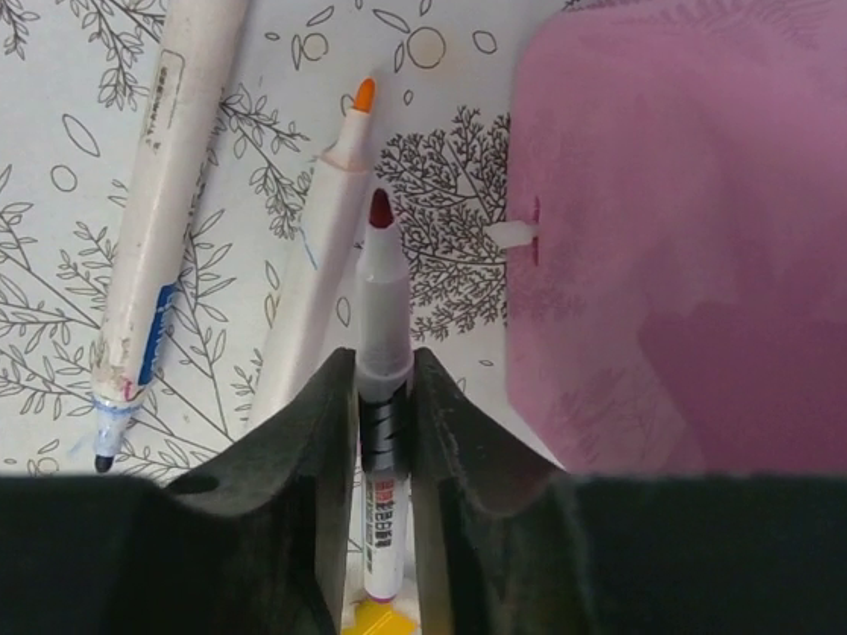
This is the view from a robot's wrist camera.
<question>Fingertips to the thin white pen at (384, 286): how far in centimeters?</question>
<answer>3.1 centimetres.</answer>
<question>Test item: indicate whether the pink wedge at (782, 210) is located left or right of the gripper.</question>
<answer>Right.</answer>
